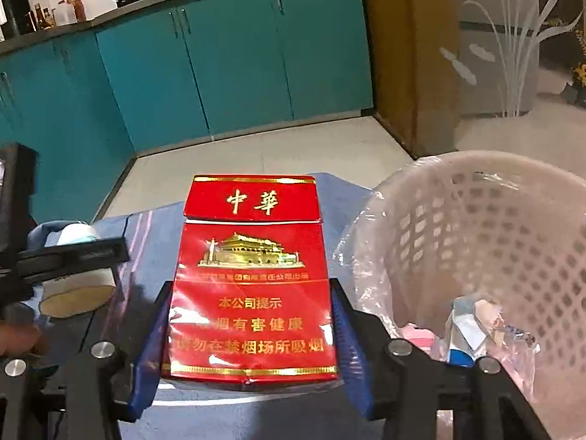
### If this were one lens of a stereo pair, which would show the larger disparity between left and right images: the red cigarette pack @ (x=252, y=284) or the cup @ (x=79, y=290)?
the red cigarette pack

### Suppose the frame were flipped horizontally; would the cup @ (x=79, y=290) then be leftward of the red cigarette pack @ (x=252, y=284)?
no

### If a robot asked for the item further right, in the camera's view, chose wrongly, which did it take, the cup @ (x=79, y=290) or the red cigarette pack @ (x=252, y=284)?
the cup

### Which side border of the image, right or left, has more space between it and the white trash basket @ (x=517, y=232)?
left

